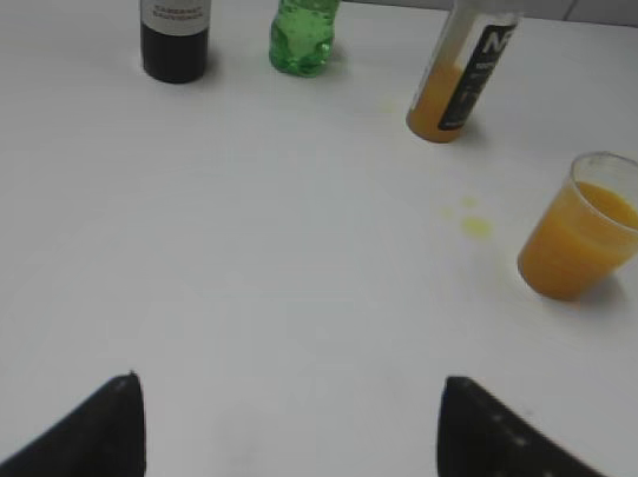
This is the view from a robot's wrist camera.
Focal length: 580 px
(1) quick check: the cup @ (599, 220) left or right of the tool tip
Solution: The answer is right.
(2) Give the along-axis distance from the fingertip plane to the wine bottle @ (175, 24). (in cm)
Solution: The wine bottle @ (175, 24): 40.3 cm.
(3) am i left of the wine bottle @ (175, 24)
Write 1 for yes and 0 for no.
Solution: 0
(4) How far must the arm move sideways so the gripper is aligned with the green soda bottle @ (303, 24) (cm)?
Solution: Just about 1.4 cm to the right.
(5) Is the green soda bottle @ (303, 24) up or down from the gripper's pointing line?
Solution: Move up.
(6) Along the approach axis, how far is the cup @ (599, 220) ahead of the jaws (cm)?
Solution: About 23.5 cm along the axis.
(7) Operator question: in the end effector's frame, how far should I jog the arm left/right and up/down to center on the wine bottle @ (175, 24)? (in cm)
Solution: The gripper should go 9.0 cm to the left and 9.1 cm up.
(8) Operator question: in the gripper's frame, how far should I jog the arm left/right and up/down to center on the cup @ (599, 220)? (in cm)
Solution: To line the gripper up with the cup @ (599, 220) in its own frame, it should move 18.6 cm to the right and 2.4 cm down.
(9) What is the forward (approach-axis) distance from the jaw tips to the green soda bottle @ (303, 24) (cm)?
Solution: Roughly 43.6 cm ahead of the tips.
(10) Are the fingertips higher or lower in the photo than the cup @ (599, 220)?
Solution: The fingertips are lower in the photo.
